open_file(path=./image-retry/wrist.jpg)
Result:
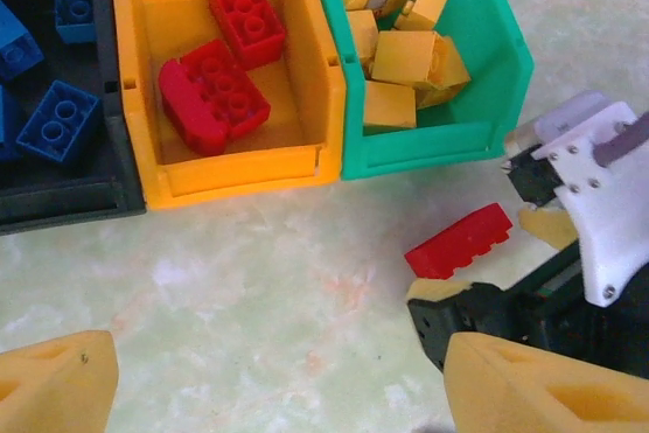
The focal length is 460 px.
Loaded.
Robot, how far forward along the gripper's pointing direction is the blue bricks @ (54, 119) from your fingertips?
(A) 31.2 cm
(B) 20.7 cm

(B)

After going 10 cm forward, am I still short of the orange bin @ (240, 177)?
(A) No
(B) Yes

(B)

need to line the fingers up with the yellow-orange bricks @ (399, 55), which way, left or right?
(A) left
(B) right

(B)

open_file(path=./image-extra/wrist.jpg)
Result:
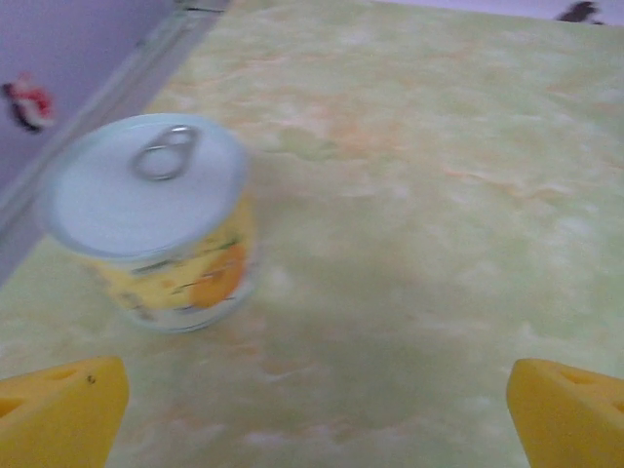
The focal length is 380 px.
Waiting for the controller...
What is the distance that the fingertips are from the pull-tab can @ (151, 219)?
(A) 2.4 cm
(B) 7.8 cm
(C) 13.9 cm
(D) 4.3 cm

(B)

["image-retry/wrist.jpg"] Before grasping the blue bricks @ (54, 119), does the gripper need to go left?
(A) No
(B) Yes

(B)

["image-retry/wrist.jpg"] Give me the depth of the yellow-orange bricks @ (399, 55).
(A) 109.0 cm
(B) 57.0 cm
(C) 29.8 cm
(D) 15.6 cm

(C)

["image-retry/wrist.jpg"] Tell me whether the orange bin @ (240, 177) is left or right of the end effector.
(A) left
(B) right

(A)

